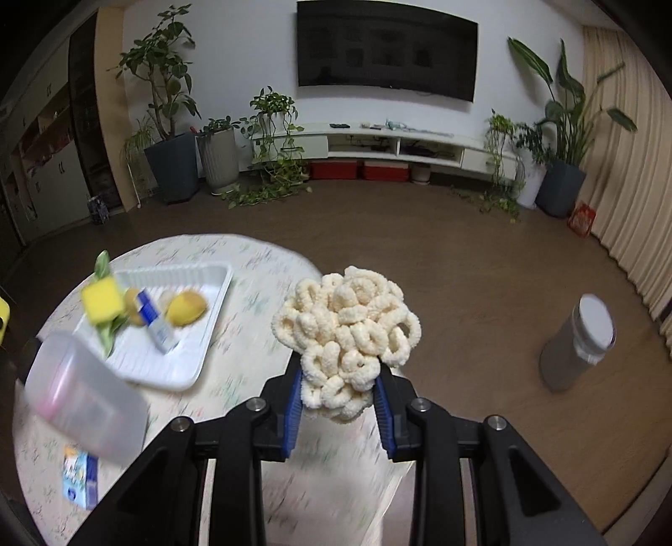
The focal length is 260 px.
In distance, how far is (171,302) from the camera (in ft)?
0.95

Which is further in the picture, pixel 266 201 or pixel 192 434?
pixel 266 201

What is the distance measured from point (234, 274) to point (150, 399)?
0.733 feet

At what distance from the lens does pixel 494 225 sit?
4.589 ft

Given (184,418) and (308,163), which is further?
(308,163)

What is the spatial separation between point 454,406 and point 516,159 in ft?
6.05

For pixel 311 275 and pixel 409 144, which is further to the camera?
pixel 409 144

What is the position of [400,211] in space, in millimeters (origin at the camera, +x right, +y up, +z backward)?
(384, 481, -1459)

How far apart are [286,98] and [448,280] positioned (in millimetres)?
1503

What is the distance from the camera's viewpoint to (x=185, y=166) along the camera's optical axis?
60.96 inches

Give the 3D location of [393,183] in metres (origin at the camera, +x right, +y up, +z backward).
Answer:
(0.423, 0.810, -1.775)

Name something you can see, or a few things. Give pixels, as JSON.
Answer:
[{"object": "white tray", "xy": [184, 370]}]

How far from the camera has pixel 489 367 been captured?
0.74 metres

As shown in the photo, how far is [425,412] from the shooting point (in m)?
0.08

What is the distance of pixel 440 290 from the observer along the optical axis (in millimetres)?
996

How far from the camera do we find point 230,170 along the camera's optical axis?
5.262 ft

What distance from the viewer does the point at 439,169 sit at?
1.79 m

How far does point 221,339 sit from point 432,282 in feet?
3.03
